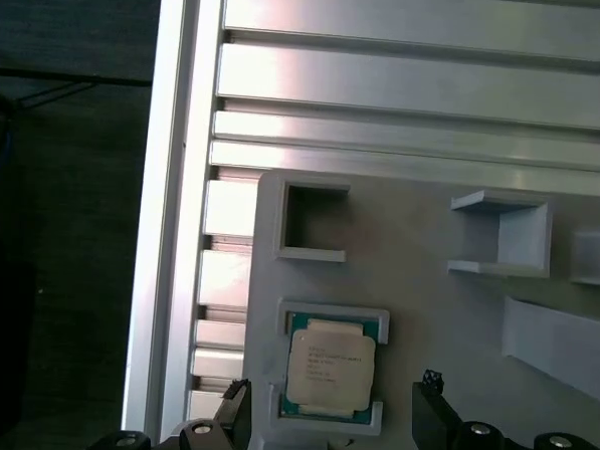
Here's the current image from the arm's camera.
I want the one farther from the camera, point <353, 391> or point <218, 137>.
Point <218, 137>.
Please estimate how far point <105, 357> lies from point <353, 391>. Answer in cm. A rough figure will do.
About 104 cm.
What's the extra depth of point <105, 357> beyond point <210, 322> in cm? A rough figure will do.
About 82 cm.
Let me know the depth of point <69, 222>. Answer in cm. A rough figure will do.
About 108 cm.
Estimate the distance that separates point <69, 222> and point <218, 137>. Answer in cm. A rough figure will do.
About 102 cm.
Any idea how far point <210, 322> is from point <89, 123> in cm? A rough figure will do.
About 107 cm.
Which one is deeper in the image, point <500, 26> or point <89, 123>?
Point <89, 123>.
